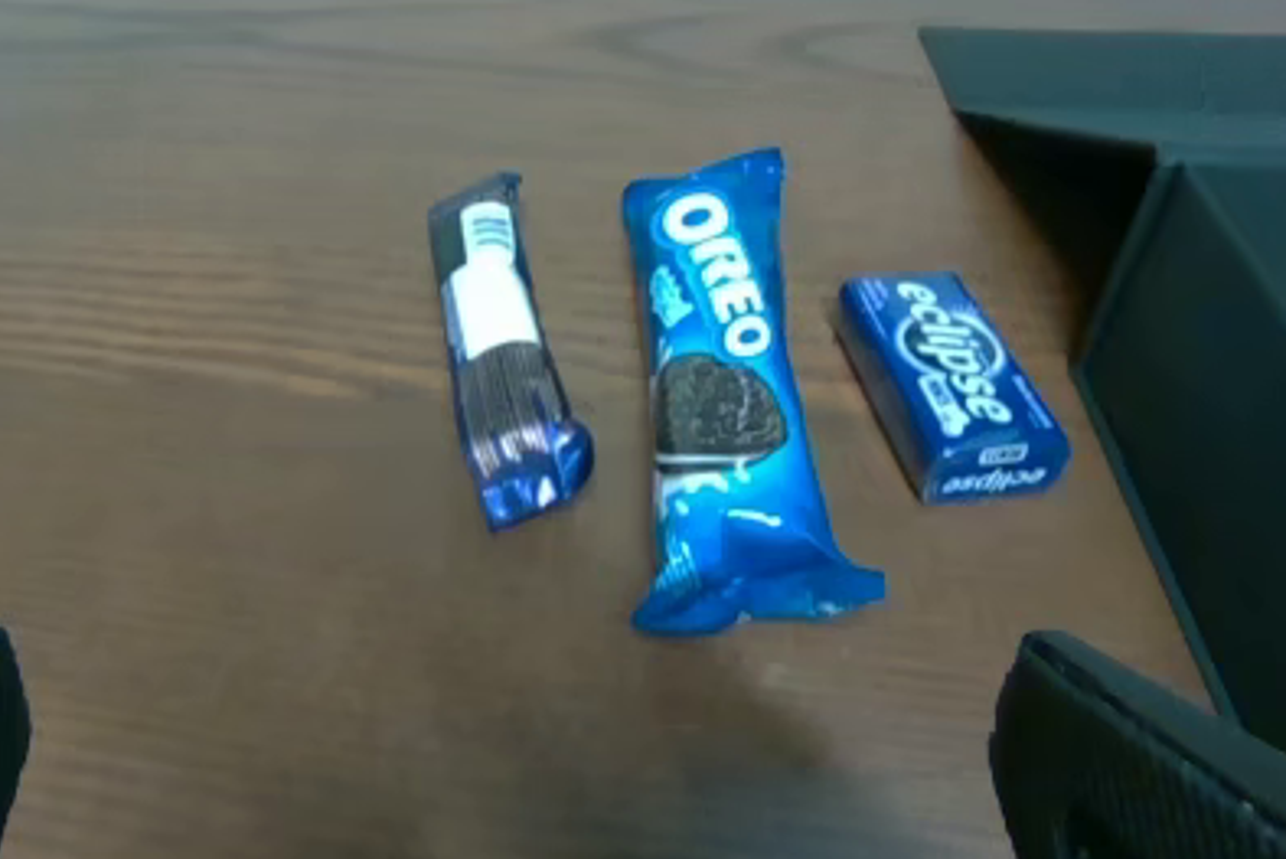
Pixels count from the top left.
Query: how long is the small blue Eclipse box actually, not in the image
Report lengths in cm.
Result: Approx. 7.6 cm.
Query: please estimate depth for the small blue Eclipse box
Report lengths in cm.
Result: Approx. 29.3 cm.
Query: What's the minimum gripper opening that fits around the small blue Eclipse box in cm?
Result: Approx. 4.1 cm.
